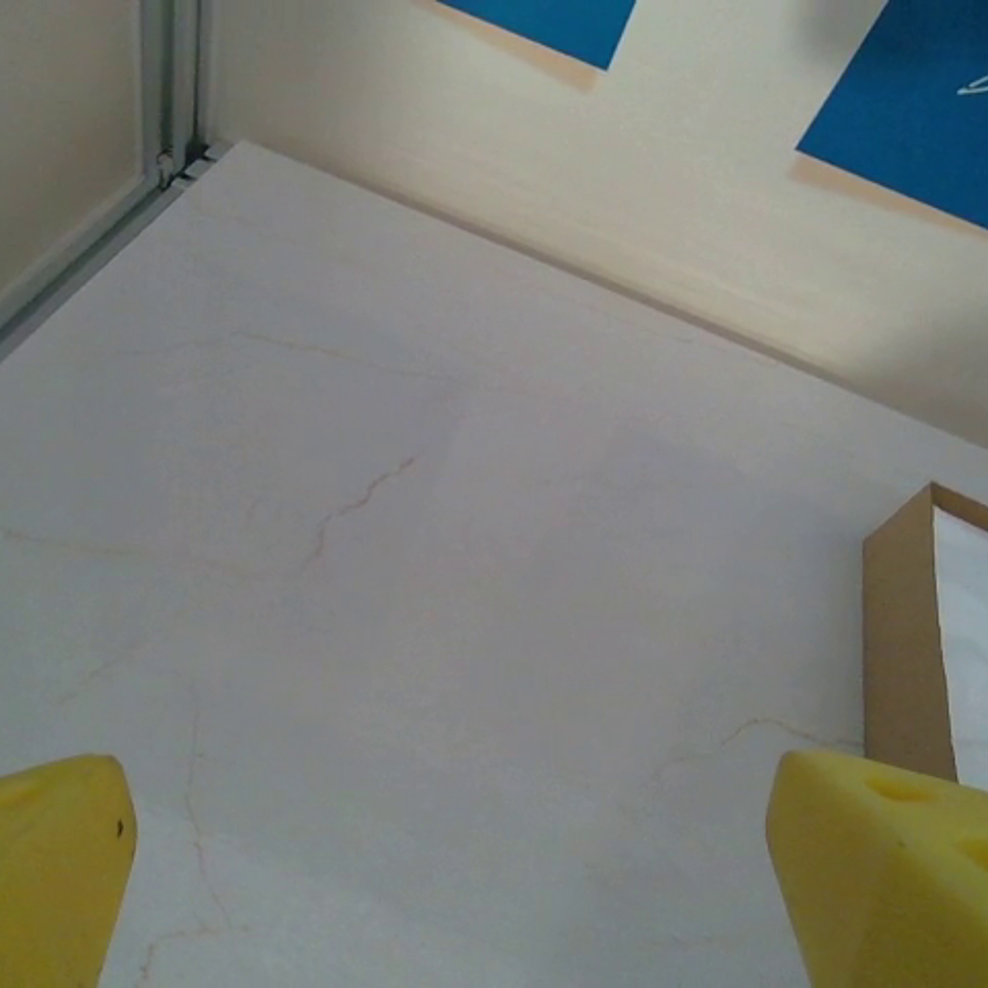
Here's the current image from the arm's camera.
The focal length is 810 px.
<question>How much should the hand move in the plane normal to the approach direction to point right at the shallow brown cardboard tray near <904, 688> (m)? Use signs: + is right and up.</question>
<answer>(0.216, -0.174)</answer>
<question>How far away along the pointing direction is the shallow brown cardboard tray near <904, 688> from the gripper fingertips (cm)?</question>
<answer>23.2</answer>
